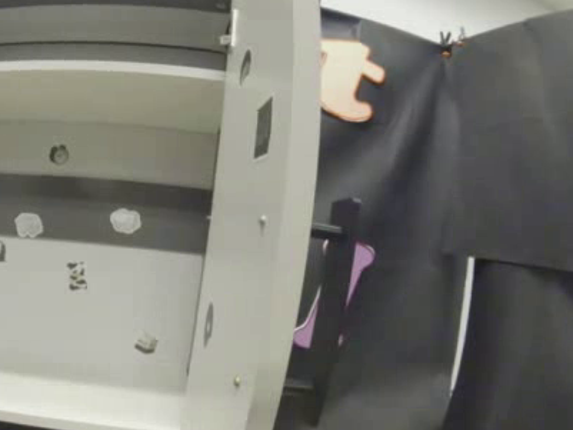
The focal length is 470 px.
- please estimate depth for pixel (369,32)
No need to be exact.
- 1.17 m.
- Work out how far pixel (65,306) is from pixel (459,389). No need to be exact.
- 0.89 m.
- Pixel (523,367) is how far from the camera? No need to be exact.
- 0.79 m.
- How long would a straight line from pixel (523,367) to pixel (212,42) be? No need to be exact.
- 0.86 m.
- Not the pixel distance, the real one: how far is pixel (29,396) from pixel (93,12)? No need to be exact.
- 0.63 m.
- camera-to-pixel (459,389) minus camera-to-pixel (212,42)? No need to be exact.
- 0.24 m.
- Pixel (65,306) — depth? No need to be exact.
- 0.67 m.
